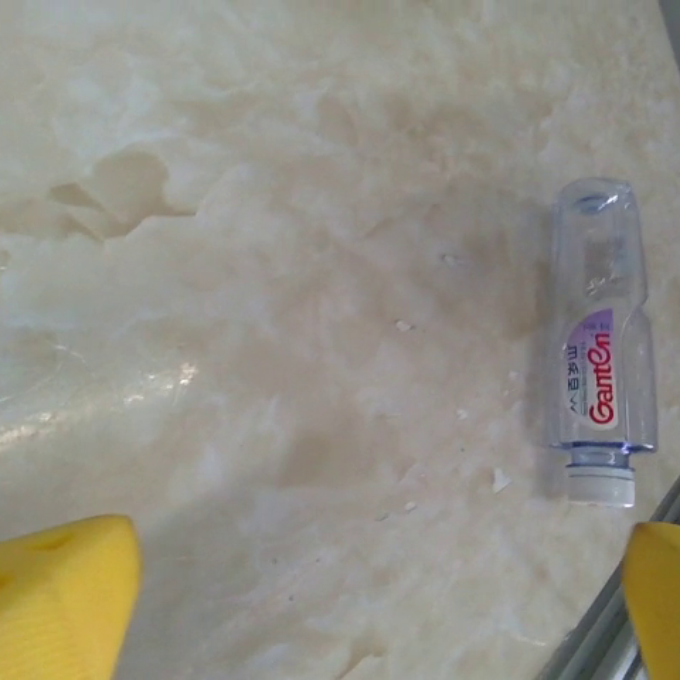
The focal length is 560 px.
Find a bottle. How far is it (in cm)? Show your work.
Pixel: (602, 407)
Endpoints: (550, 342), (650, 342)
Size in pixels = 650 - 550 = 100 px
Physical size ~ 5.3 cm
Depth = focal length * physical size / size in pixels = 560 * 5.3 / 100 = 29.7 cm
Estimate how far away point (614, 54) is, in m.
0.463
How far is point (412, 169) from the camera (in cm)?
28.0
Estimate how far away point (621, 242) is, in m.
0.317
